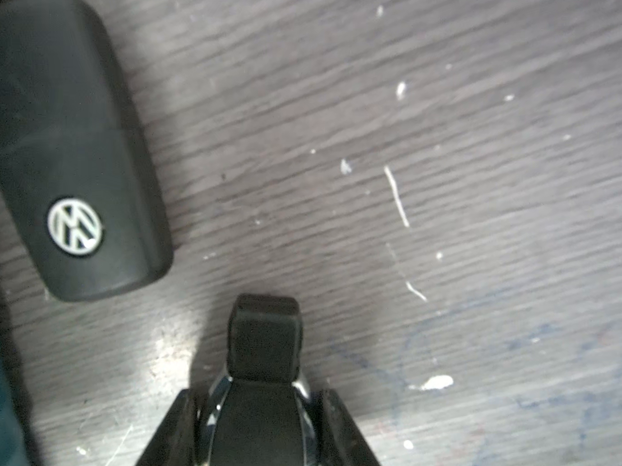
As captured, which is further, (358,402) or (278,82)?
(358,402)

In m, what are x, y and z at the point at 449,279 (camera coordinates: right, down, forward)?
(0.038, 0.012, 0.091)

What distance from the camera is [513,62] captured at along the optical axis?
0.079 m

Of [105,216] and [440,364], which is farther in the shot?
[440,364]

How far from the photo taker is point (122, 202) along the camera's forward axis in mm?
65

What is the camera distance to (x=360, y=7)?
0.072 meters

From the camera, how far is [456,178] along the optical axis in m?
0.084

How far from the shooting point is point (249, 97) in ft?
0.244

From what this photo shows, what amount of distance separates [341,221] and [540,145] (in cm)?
5.1

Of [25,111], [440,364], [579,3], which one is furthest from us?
[440,364]

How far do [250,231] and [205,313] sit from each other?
2.7cm

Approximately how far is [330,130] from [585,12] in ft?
0.198

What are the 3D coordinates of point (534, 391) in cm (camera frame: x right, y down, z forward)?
(6.7, 4.5, 10.3)

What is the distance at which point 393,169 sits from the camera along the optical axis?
0.082 metres

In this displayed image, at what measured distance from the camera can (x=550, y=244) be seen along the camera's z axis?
91 millimetres

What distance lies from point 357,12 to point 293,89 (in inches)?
0.83

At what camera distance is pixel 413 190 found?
0.084 metres

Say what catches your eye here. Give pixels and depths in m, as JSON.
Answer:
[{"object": "grey wood-grain desk", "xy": [503, 170], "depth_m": 0.085}, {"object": "car key", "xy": [63, 144], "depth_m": 0.059}]
